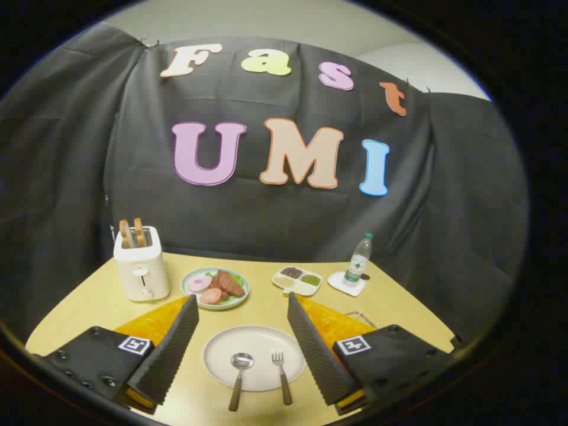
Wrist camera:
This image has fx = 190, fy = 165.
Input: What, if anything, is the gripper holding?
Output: The gripper is not holding anything.
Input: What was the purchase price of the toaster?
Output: The photo cannot show that.
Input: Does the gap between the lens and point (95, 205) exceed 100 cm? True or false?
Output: False
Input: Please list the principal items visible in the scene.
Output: Toaster with bread, plates, food, spoon, fork, bottle, divided dish, table, colourful letters, dark curtain and gripper.
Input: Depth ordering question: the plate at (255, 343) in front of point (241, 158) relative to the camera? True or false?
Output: True
